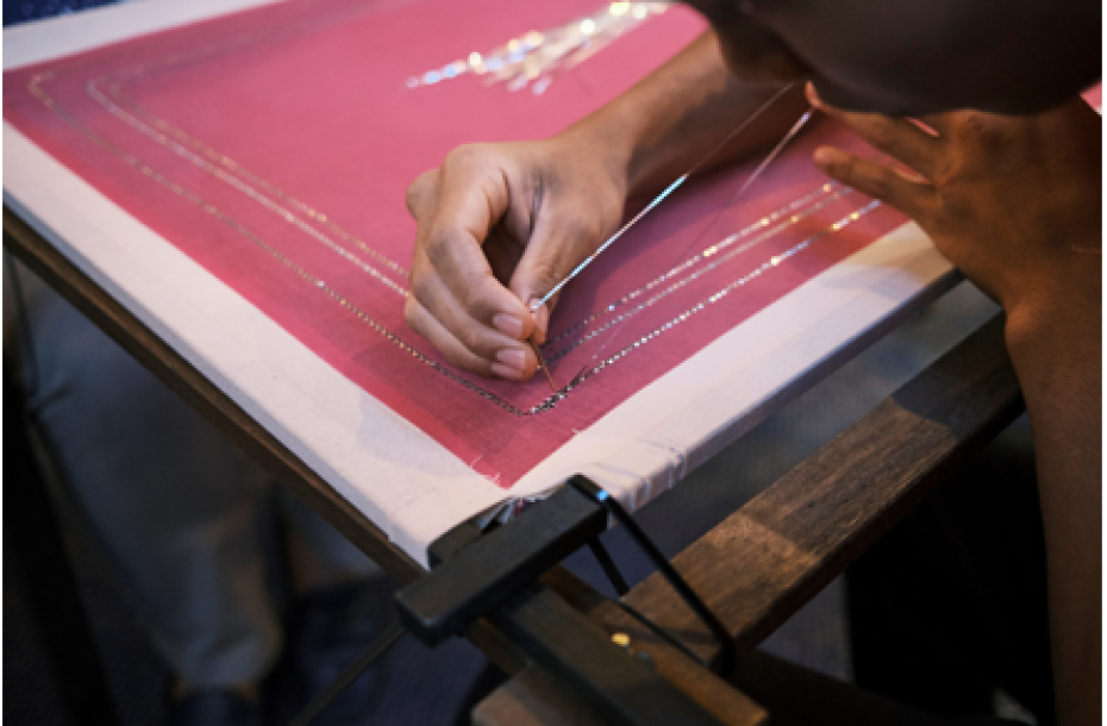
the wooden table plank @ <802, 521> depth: 0.814 m
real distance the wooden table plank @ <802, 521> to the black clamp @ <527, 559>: 0.207 m
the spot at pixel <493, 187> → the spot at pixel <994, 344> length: 0.437 m
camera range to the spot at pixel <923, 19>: 0.641 m
